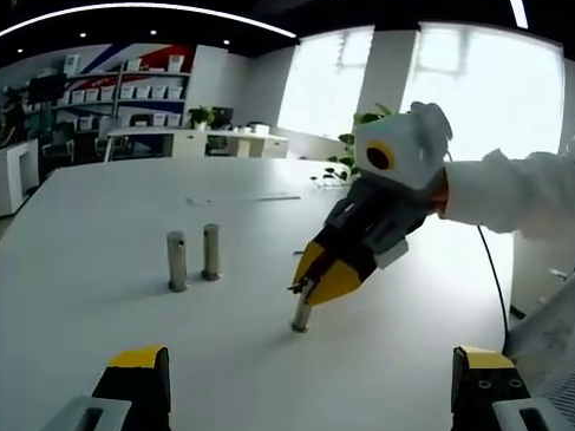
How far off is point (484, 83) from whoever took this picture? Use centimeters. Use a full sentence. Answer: Point (484, 83) has a depth from the camera of 168.3 centimeters.
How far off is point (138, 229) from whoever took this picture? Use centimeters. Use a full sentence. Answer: Point (138, 229) has a depth from the camera of 36.8 centimeters.
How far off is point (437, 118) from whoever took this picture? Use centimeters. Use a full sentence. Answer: Point (437, 118) has a depth from the camera of 16.6 centimeters.
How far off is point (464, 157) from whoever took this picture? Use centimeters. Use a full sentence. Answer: Point (464, 157) has a depth from the camera of 201.9 centimeters.
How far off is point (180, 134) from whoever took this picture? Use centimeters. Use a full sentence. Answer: Point (180, 134) has a depth from the camera of 262.4 centimeters.
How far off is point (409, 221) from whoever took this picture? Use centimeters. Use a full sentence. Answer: Point (409, 221) has a depth from the camera of 19.5 centimeters.
